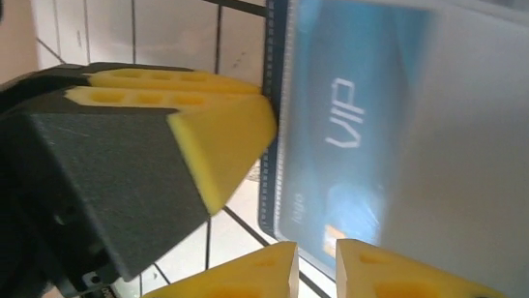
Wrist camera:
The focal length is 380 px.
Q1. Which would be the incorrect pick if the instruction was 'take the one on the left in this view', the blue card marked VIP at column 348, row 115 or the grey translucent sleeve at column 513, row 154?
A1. the grey translucent sleeve

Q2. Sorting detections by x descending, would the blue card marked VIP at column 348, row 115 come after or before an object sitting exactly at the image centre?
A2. before

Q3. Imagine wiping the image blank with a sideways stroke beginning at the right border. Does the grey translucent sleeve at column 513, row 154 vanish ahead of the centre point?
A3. yes

